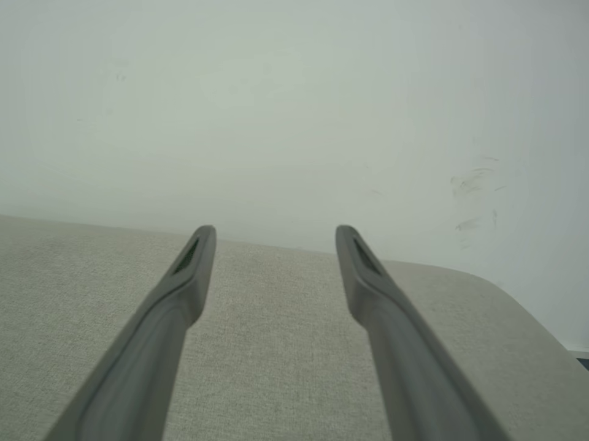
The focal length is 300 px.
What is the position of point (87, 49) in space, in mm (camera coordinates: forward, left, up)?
(553, 412, 343)

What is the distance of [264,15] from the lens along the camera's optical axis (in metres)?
0.534

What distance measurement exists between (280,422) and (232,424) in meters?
0.036

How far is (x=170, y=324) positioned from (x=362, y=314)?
51mm

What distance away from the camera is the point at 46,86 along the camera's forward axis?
57.8 cm

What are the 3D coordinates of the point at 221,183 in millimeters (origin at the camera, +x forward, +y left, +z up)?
(647, 160, 82)

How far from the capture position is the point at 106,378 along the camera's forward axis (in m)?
0.058

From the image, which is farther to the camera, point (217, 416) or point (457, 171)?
point (457, 171)

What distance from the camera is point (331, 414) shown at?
240 millimetres

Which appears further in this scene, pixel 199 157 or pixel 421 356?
pixel 199 157

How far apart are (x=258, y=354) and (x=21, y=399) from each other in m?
0.191

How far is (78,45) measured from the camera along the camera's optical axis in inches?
21.67

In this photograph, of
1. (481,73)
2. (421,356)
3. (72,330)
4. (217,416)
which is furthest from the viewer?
(481,73)

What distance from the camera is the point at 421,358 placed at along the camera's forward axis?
6.2 cm

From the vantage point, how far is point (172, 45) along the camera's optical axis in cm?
55.1

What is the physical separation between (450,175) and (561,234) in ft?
0.980

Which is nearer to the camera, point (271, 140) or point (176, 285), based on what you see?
point (176, 285)

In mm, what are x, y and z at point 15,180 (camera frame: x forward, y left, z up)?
(655, 670, 97)

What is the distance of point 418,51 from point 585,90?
1.079 ft

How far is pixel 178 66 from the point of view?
564 mm

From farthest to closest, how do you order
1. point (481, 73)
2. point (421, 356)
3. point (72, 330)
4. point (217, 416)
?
1. point (481, 73)
2. point (72, 330)
3. point (217, 416)
4. point (421, 356)

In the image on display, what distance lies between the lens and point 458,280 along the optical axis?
487mm

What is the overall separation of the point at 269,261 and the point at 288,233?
0.243 meters
